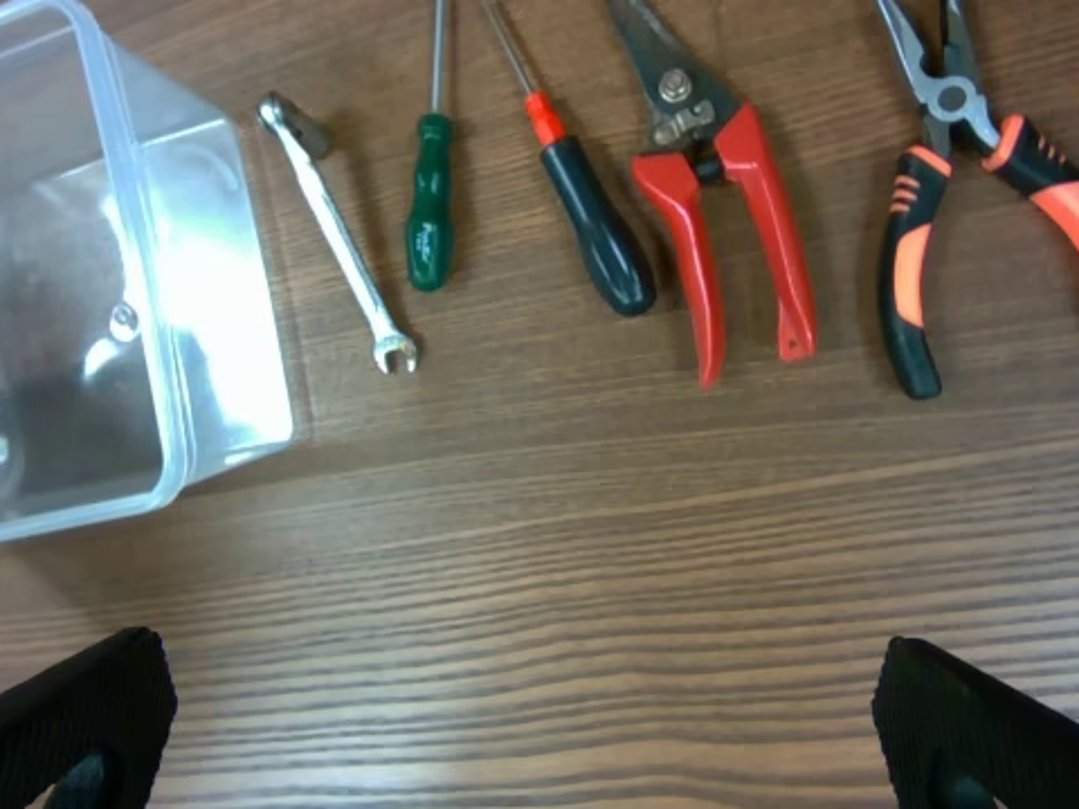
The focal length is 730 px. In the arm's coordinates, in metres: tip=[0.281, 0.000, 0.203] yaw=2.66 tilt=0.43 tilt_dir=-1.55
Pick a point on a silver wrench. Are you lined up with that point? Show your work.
Silver wrench: pixel (291, 124)
Where the gripper would land: (636, 458)
Error right in the picture ≈ -0.147 m
Error up in the picture ≈ 0.142 m
Picture right, in the arm's axes = (cos(yaw), sin(yaw)) = (cos(2.66), sin(2.66)) = (-0.886, 0.463)
Picture up, in the arm's axes = (-sin(yaw), cos(yaw)) = (-0.463, -0.886)
Move = error right * picture right + error up * picture up = -0.147 * (-0.886, 0.463) + 0.142 * (-0.463, -0.886) = (0.064, -0.194) m
Goal = tip + move = (0.281, 0.000) + (0.064, -0.194) = (0.345, -0.194) m
Length of the move = sqrt(0.064^2 + (-0.194)^2) = 0.204 m
Lined up (within 0.02 m)? 0.204 >= 0.02, so no
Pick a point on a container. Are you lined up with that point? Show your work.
Container: pixel (46, 358)
Where the gripper would land: (636, 458)
Error right in the picture ≈ -0.307 m
Error up in the picture ≈ 0.041 m
Picture right, in the arm's axes = (cos(yaw), sin(yaw)) = (cos(2.66), sin(2.66)) = (-0.886, 0.463)
Picture up, in the arm's axes = (-sin(yaw), cos(yaw)) = (-0.463, -0.886)
Move = error right * picture right + error up * picture up = -0.307 * (-0.886, 0.463) + 0.041 * (-0.463, -0.886) = (0.253, -0.178) m
Goal = tip + move = (0.281, 0.000) + (0.253, -0.178) = (0.534, -0.178) m
Length of the move = sqrt(0.253^2 + (-0.178)^2) = 0.309 m
Lined up (within 0.02 m)? 0.309 >= 0.02, so no
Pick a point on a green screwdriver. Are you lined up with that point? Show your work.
Green screwdriver: pixel (430, 221)
Where the gripper would land: (636, 458)
Error right in the picture ≈ -0.085 m
Error up in the picture ≈ 0.099 m
Picture right, in the arm's axes = (cos(yaw), sin(yaw)) = (cos(2.66), sin(2.66)) = (-0.886, 0.463)
Picture up, in the arm's axes = (-sin(yaw), cos(yaw)) = (-0.463, -0.886)
Move = error right * picture right + error up * picture up = -0.085 * (-0.886, 0.463) + 0.099 * (-0.463, -0.886) = (0.029, -0.127) m
Goal = tip + move = (0.281, 0.000) + (0.029, -0.127) = (0.310, -0.127) m
Length of the move = sqrt(0.029^2 + (-0.127)^2) = 0.130 m
Lined up (within 0.02 m)? 0.130 >= 0.02, so no
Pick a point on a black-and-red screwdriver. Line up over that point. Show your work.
Black-and-red screwdriver: pixel (621, 270)
Where the gripper would land: (636, 458)
Error right in the picture ≈ -0.006 m
Error up in the picture ≈ 0.076 m
Picture right, in the arm's axes = (cos(yaw), sin(yaw)) = (cos(2.66), sin(2.66)) = (-0.886, 0.463)
Picture up, in the arm's axes = (-sin(yaw), cos(yaw)) = (-0.463, -0.886)
Move = error right * picture right + error up * picture up = -0.006 * (-0.886, 0.463) + 0.076 * (-0.463, -0.886) = (-0.030, -0.070) m
Goal = tip + move = (0.281, 0.000) + (-0.030, -0.070) = (0.251, -0.070) m
Length of the move = sqrt((-0.030)^2 + (-0.070)^2) = 0.076 m
Lined up before the move (within 0.02 m)? 0.076 >= 0.02, so no
